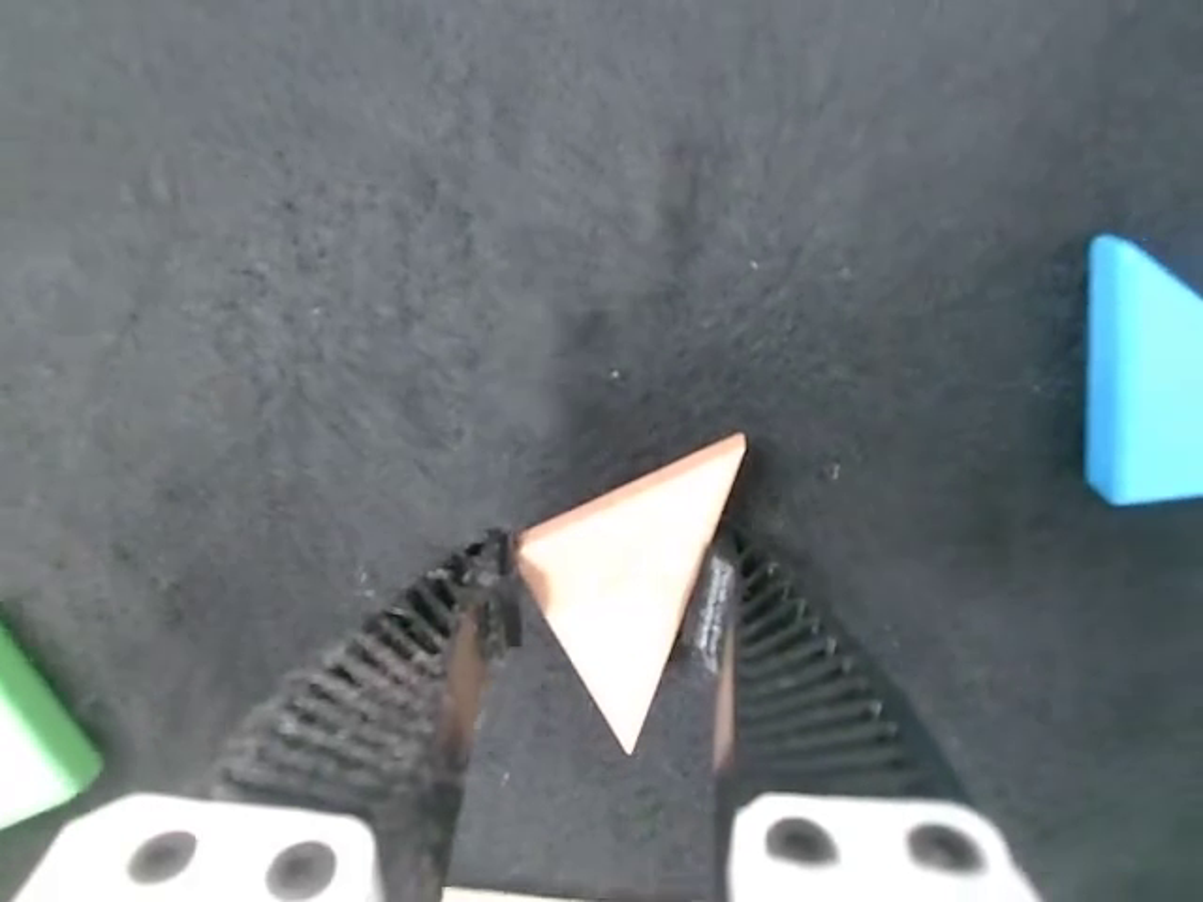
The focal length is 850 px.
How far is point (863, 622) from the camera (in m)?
0.134
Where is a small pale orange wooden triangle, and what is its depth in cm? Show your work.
Pixel: (632, 566)
Opposite edges: (523, 533), (689, 595)
Apparent size = √((689 - 523)² + (595 - 533)²) = 177 px
True size ≈ 2.6 cm
Depth = focal length × true size / apparent size = 850 × 2.6 / 177 = 12.5 cm
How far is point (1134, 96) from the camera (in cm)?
10.5
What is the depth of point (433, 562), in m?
0.138
